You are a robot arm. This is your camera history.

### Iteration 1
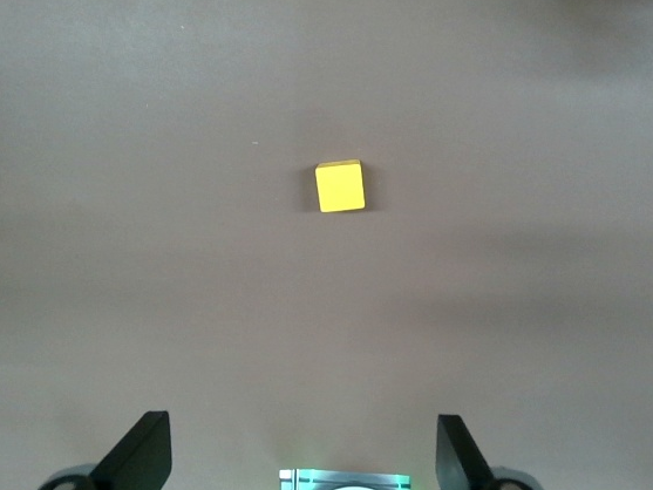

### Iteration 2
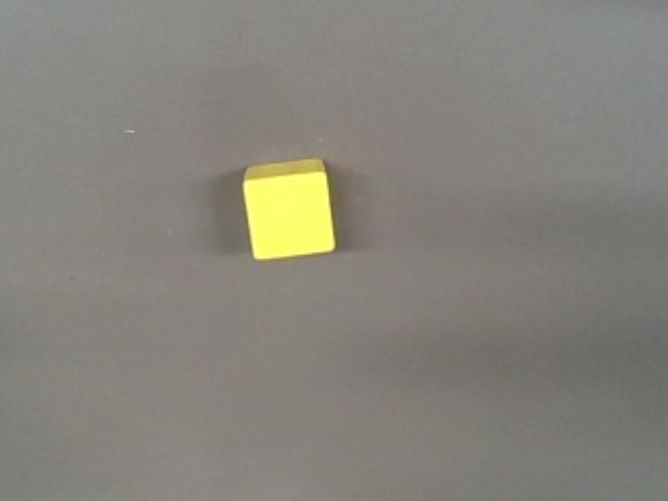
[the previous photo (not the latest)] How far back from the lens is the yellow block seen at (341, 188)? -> The camera depth at the yellow block seen at (341, 188) is 49.7 cm.
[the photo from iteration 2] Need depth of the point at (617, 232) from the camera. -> From the lens, the point at (617, 232) is about 54.1 cm away.
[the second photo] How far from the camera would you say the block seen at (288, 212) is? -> Along the camera's viewing axis, the block seen at (288, 212) is 47.4 cm out.
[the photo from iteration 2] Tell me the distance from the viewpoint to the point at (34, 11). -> Seen from the camera, the point at (34, 11) lies at a depth of 48.0 cm.
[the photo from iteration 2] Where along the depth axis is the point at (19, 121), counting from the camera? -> Relative to the camera, the point at (19, 121) sits at a depth of 49.7 cm.
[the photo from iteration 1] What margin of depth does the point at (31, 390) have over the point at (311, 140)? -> The front-to-back separation from the point at (311, 140) back to the point at (31, 390) is 12.2 cm.
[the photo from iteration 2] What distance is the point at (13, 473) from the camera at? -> In camera coordinates, the point at (13, 473) has a depth of 56.6 cm.
